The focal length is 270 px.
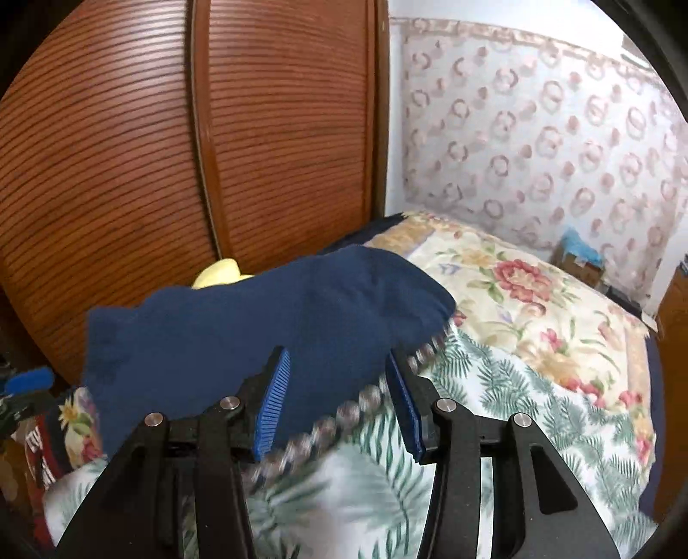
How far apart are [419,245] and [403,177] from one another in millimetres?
1227

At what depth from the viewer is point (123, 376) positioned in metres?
0.136

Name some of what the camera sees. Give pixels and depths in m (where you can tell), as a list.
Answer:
- garment (267, 314): 0.181 m
- floral quilt (516, 293): 0.790 m
- cardboard box (578, 262)

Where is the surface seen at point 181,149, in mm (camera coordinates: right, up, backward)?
(-391, 341, -523)

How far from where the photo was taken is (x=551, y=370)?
0.510m

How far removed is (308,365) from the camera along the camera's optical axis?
6.08 inches

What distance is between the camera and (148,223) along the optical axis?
540 mm

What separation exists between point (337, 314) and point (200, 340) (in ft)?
0.310

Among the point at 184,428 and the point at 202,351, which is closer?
the point at 184,428

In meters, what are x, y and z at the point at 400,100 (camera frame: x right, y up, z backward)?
(0.490, 1.403, -1.623)

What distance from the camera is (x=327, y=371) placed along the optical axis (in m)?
0.154

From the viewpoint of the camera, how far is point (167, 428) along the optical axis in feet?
0.198

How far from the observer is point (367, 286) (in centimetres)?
20.0

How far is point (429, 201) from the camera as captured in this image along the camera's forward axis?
1919 mm

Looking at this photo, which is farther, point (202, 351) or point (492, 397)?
point (492, 397)

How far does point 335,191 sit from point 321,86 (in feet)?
1.341

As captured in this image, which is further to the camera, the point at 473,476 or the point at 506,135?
the point at 506,135

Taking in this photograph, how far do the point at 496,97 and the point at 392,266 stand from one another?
5.980 feet
